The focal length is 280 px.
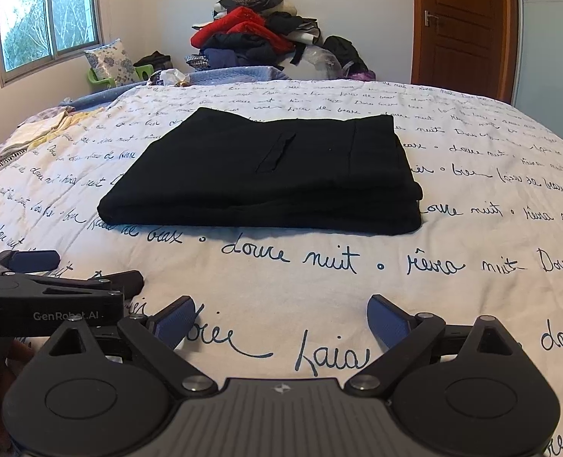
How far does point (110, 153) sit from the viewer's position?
0.373 metres

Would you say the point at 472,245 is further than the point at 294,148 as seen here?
No

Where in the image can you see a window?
[48,23]

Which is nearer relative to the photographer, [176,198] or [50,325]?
[50,325]

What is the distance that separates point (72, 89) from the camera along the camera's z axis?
176.0 cm

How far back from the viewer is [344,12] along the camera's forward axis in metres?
1.834

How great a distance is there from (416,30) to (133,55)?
269.1cm

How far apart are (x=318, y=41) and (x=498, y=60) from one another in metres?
1.601

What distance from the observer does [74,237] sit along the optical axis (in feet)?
0.736

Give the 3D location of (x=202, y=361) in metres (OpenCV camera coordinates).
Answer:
(-0.040, 0.067, 0.130)

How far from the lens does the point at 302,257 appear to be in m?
0.183

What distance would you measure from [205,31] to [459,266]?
2.188 meters

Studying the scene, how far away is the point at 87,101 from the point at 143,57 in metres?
1.752

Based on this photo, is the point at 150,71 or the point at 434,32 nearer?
the point at 434,32

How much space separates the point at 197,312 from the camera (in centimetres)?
15.5

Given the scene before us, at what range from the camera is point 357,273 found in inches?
6.66

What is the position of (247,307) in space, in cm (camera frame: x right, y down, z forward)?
(-1.9, 4.4, 15.6)

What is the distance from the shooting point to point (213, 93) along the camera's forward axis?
0.631 m
